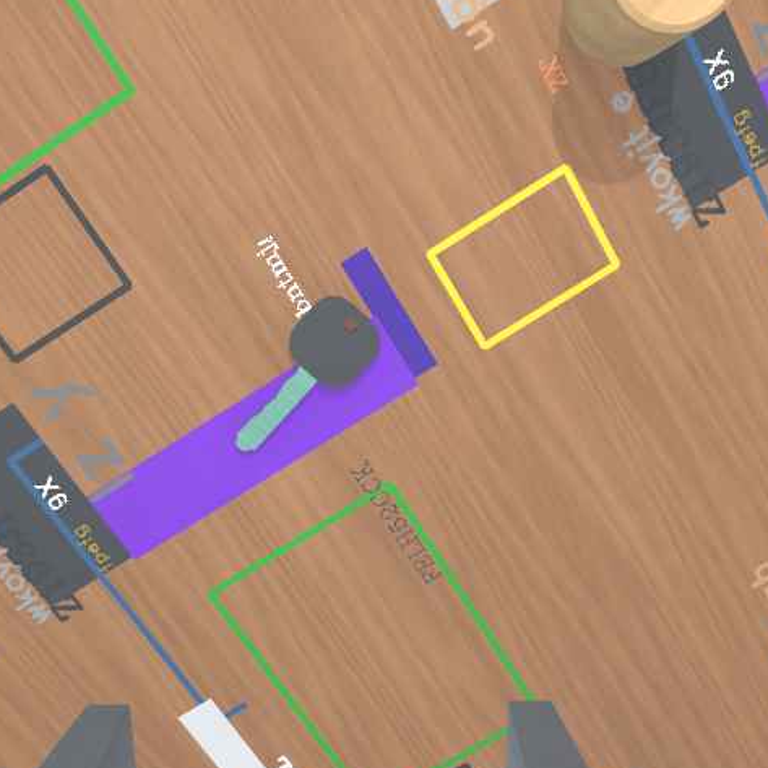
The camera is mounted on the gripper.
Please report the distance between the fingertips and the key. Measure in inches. 4.4 inches.
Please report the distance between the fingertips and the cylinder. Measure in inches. 6.8 inches.
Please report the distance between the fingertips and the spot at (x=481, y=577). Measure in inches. 4.5 inches.
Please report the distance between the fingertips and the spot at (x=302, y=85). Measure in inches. 6.6 inches.
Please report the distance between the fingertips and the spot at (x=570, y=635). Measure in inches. 5.3 inches.
